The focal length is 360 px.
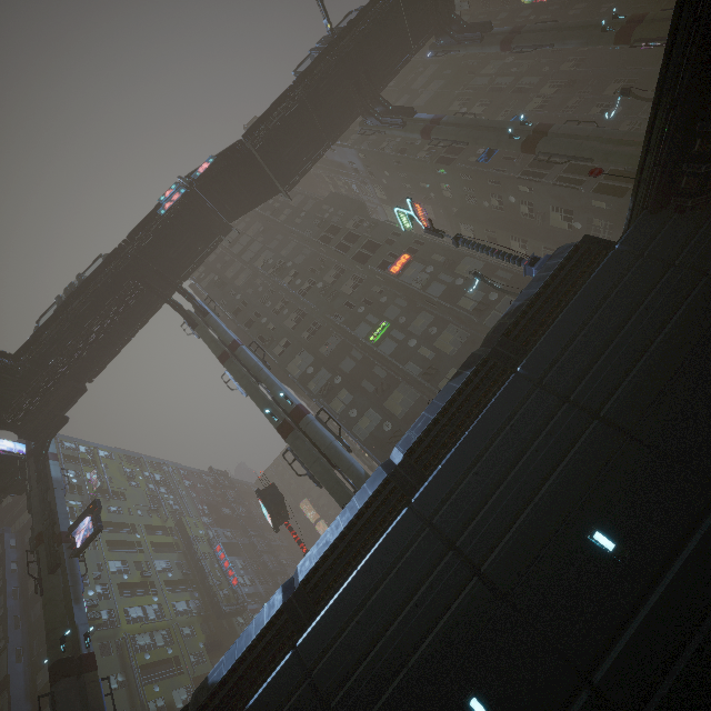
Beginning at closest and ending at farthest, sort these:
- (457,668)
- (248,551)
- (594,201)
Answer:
(457,668), (594,201), (248,551)

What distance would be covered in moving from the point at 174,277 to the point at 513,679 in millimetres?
34201

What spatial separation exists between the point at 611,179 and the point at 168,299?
3644cm

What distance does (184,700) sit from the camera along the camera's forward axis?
34031 mm

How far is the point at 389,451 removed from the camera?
23.8 meters

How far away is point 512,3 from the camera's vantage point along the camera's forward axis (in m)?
47.1

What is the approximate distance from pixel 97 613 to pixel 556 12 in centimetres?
7518

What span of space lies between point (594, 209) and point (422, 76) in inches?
1329

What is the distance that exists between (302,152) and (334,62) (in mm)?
7198

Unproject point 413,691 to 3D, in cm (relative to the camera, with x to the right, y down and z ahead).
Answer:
(162, 935, 989)

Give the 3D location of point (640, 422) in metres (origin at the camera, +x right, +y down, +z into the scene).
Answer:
(8.51, 2.01, 10.62)

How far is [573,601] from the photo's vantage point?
9477 mm

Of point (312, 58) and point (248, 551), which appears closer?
point (312, 58)

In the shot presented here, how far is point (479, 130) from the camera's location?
26.7 meters

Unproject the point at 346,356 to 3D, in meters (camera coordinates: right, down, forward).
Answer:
(-0.82, 0.05, 30.94)

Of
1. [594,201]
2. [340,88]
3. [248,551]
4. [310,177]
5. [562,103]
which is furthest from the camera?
[248,551]

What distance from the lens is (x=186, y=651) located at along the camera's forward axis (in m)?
38.1

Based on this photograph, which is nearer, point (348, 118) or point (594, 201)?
point (594, 201)

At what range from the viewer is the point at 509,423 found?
12.2 metres

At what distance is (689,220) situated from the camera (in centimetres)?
1245

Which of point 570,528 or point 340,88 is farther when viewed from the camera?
point 340,88

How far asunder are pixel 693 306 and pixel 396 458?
36.3 ft

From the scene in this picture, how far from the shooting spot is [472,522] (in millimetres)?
11195
